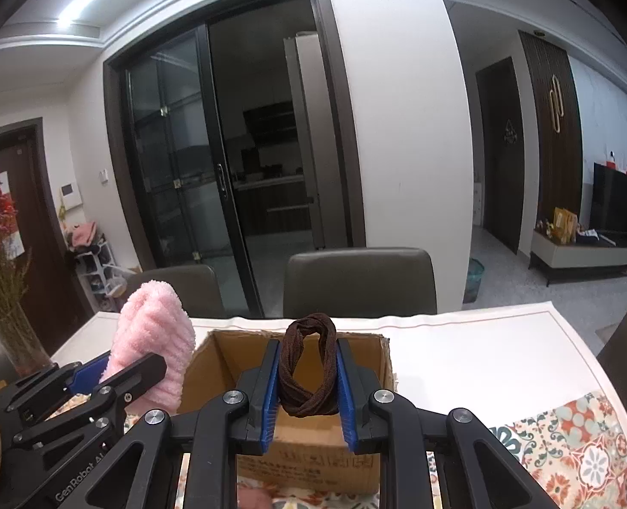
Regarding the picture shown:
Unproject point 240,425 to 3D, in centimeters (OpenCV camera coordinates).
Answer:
(-2.1, 5.0, 6.3)

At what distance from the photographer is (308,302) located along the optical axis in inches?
25.32

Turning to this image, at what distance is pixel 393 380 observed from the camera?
218 mm

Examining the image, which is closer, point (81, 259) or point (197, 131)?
point (197, 131)

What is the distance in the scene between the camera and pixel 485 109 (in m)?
2.389

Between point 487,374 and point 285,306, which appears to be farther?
point 285,306

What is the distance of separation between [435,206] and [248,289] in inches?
48.89

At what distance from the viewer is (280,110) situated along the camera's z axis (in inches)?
118.48

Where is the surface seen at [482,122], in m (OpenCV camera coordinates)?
(2.172, -1.764, 2.583)

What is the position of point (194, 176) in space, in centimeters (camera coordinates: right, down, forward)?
(-71.6, -49.3, 145.0)

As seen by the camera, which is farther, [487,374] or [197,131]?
[197,131]

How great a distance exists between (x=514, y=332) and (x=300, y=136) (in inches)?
55.66

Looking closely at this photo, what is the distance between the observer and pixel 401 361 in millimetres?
423

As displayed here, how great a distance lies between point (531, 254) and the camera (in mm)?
1883

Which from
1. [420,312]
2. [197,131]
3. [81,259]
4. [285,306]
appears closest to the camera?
[420,312]

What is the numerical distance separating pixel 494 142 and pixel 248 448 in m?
3.530

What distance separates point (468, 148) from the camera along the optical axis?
1.071m

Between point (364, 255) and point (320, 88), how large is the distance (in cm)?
110.7

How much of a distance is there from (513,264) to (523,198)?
0.686 meters

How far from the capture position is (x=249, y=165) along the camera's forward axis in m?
3.500

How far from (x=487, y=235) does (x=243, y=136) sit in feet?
11.297

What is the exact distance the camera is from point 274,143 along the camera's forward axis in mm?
3326

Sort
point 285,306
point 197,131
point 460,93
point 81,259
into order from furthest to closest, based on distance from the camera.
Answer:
point 81,259, point 197,131, point 460,93, point 285,306
